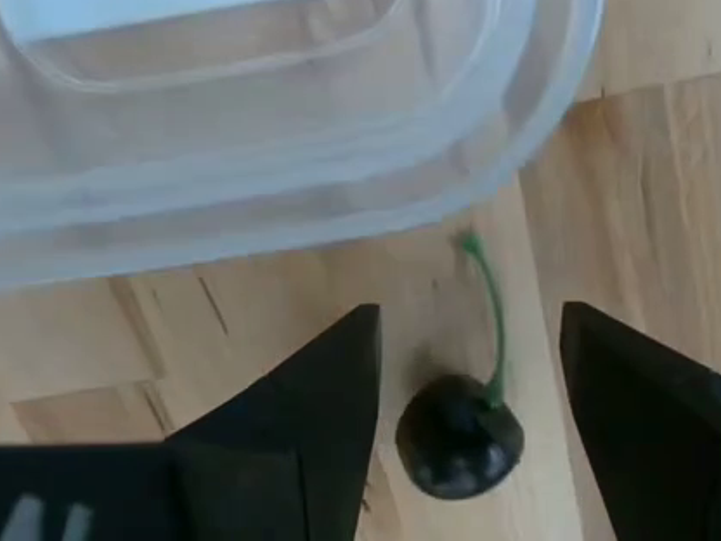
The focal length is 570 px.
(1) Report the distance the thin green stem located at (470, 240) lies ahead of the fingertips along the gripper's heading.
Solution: 0.014 m.
